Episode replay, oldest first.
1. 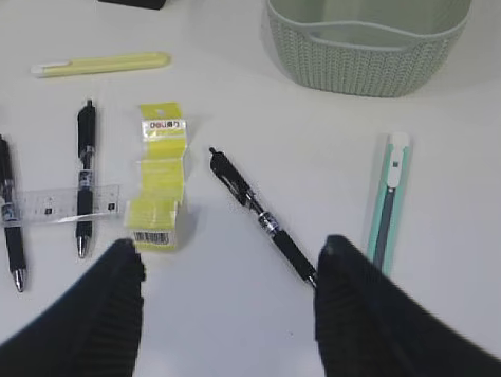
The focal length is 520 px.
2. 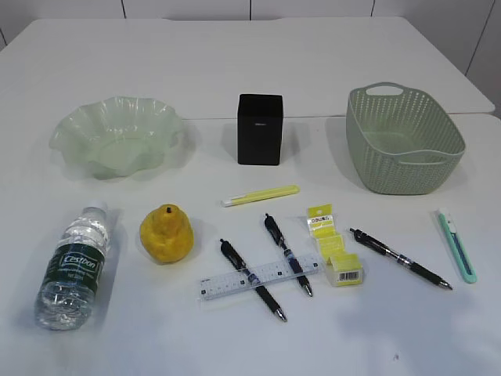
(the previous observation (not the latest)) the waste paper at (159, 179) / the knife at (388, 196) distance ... 17.8cm
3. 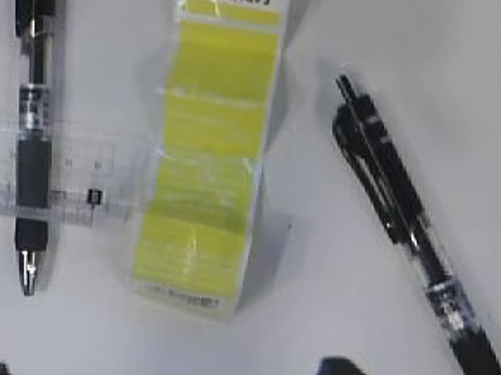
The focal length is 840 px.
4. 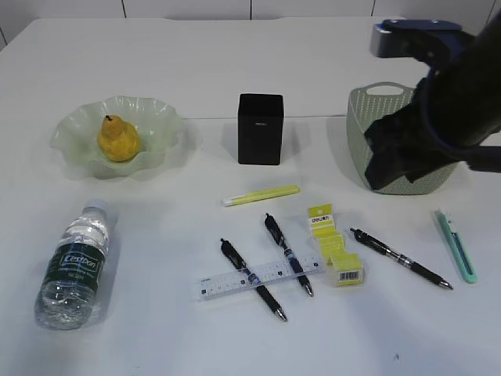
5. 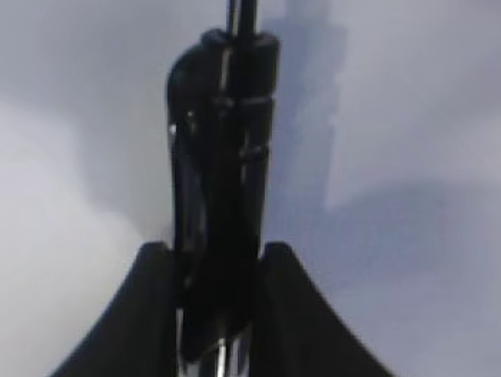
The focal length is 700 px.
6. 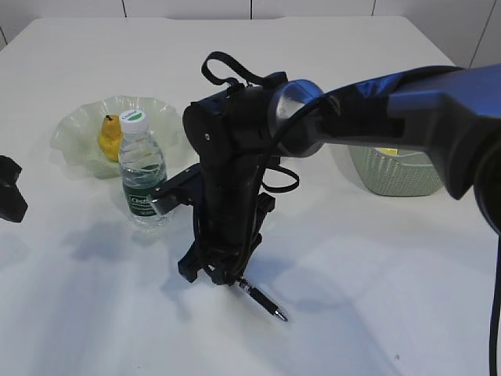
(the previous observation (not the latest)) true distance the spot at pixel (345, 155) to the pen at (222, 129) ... 3.2cm
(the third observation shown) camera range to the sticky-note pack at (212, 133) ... 28.8cm
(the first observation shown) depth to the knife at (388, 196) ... 39.2cm
